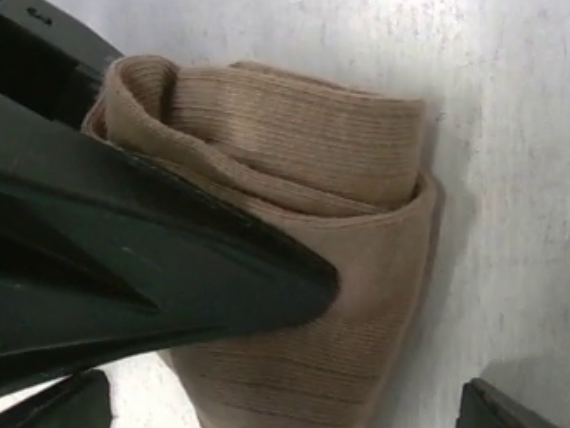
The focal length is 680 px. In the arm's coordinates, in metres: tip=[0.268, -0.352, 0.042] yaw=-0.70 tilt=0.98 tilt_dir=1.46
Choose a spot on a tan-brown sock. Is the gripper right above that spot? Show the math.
Tan-brown sock: pixel (314, 156)
Where the gripper would land: (281, 391)
Offset right in the image ~ 0.010 m
Offset up in the image ~ 0.049 m
Image right, in the arm's axes = (cos(yaw), sin(yaw)) = (cos(-0.70), sin(-0.70)) = (0.765, -0.644)
Image up, in the arm's axes = (-sin(yaw), cos(yaw)) = (0.644, 0.765)
Move = offset right * image right + offset up * image up = 0.010 * (0.765, -0.644) + 0.049 * (0.644, 0.765) = (0.039, 0.031) m
New position = tip + move = (0.268, -0.352) + (0.039, 0.031) = (0.307, -0.321) m
Distance to move = sqrt(0.039**2 + 0.031**2) = 0.050 m
Lined up (within 0.02 m)? 0.050 >= 0.02, so no
